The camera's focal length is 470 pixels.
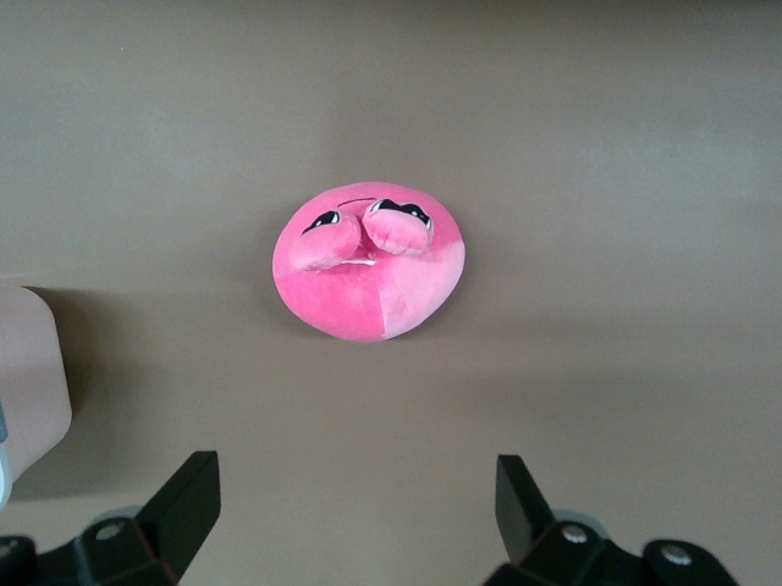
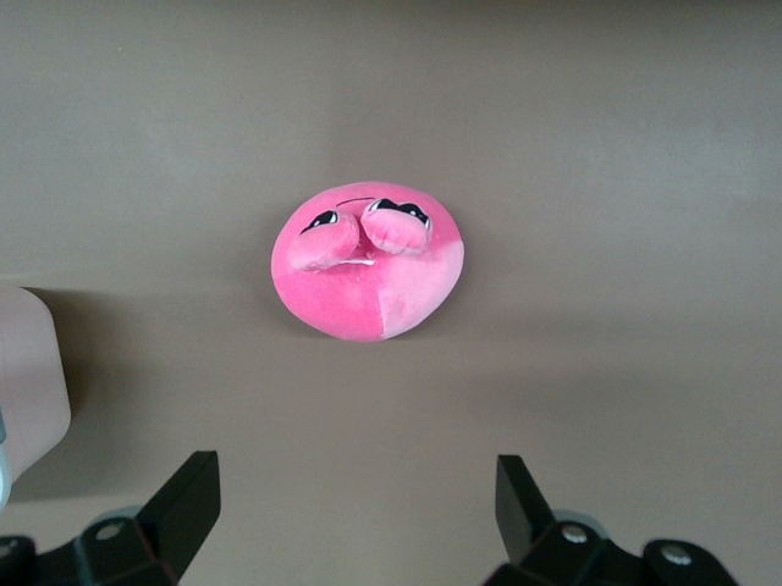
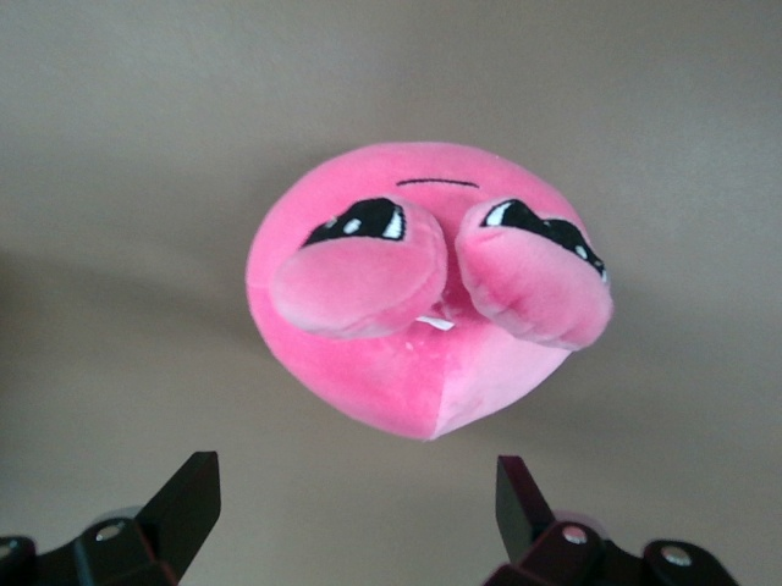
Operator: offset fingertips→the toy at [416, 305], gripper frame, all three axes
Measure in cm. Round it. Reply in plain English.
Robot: Should be 2 cm right, 6 cm up and 2 cm back.
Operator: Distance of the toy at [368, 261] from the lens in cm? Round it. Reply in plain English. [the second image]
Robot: Estimated at 39 cm.
